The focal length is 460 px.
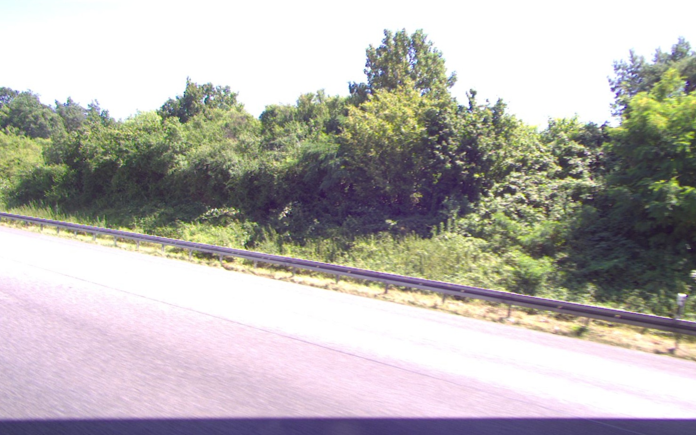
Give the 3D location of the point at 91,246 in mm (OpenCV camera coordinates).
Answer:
(-11333, 1297, 21597)

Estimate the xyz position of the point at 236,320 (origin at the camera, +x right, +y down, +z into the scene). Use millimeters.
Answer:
(-1874, 1701, 7977)

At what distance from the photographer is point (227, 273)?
1639cm

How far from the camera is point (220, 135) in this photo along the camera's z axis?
3196cm

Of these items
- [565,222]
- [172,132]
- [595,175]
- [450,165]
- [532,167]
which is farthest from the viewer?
[172,132]

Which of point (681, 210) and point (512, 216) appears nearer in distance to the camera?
point (681, 210)

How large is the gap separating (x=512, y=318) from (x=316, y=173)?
13.2m

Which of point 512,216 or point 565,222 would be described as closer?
point 565,222

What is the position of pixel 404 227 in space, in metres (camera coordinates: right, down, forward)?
(2.48, 0.40, 19.95)

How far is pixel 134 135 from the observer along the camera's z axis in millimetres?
32490

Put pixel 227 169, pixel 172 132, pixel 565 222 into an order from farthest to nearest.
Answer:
pixel 172 132
pixel 227 169
pixel 565 222

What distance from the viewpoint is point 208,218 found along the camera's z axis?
26872 mm

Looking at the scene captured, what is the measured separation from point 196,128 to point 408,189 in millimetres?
21929

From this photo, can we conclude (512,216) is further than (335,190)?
No

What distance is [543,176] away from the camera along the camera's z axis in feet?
70.6

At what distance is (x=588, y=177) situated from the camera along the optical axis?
812 inches

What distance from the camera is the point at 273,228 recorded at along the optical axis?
22.8 m

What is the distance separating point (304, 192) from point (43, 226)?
1935 cm

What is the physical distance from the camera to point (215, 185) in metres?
28.4

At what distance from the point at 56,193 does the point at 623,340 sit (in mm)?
37112

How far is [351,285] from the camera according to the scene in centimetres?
1609

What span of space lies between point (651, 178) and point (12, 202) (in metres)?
42.8

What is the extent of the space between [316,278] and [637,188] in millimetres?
12606
